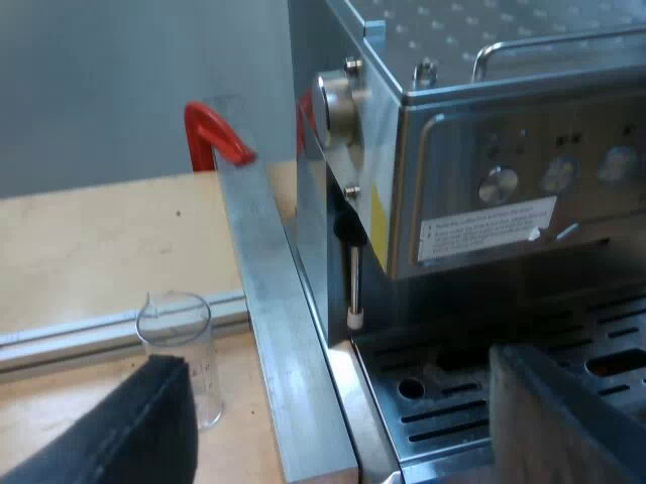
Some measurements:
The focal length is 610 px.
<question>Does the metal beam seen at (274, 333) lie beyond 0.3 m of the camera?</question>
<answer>yes</answer>
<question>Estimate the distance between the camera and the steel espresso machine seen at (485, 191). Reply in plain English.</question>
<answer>The depth of the steel espresso machine seen at (485, 191) is 0.281 m.</answer>
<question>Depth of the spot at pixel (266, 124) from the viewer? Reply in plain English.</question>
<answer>Along the camera's viewing axis, the spot at pixel (266, 124) is 0.858 m out.</answer>
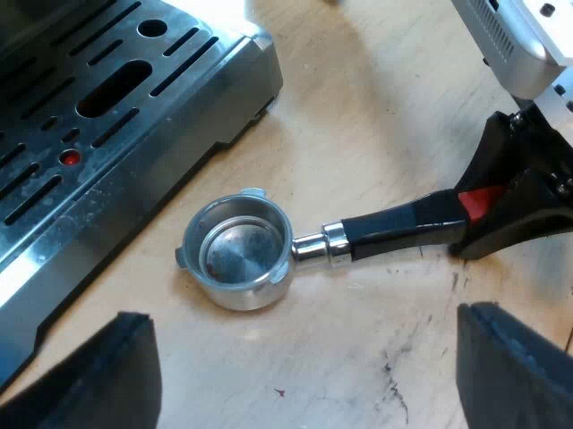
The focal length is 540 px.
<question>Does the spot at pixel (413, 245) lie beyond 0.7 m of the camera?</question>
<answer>no</answer>
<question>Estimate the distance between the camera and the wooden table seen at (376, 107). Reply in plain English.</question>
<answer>The depth of the wooden table seen at (376, 107) is 0.413 m.</answer>
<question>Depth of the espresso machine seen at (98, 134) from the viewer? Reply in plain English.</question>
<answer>Along the camera's viewing axis, the espresso machine seen at (98, 134) is 0.303 m out.</answer>
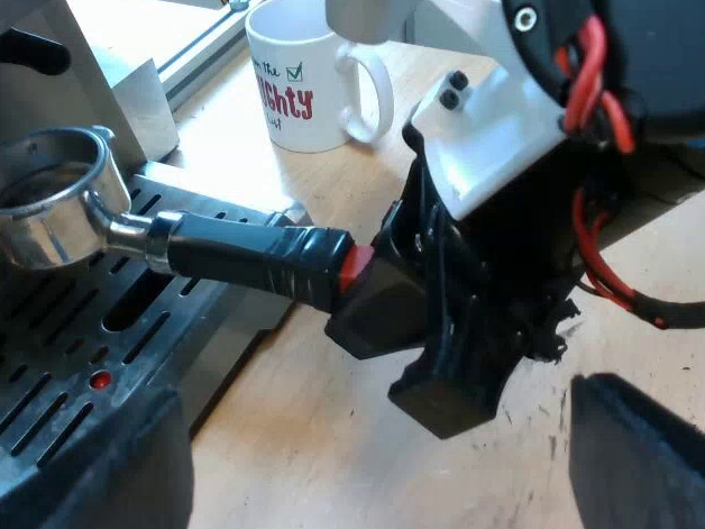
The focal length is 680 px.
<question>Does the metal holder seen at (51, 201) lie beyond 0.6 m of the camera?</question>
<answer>no</answer>
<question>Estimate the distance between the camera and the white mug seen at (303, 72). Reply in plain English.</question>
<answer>The depth of the white mug seen at (303, 72) is 0.501 m.</answer>
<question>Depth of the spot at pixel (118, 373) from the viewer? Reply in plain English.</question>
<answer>Along the camera's viewing axis, the spot at pixel (118, 373) is 0.338 m out.</answer>
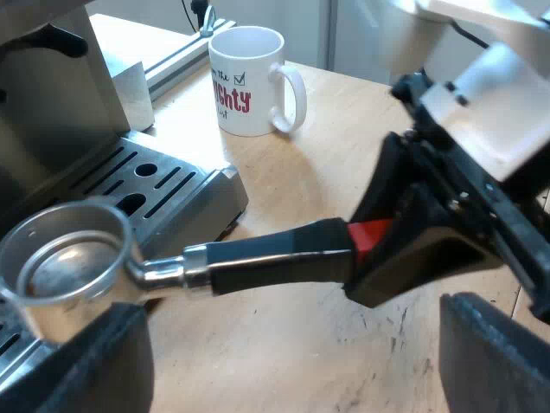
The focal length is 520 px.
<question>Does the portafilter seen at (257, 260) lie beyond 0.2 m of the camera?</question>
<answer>yes</answer>
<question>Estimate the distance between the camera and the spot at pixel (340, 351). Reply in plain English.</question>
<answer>The depth of the spot at pixel (340, 351) is 0.384 m.</answer>
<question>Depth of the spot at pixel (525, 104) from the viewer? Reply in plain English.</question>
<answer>Along the camera's viewing axis, the spot at pixel (525, 104) is 0.197 m out.</answer>
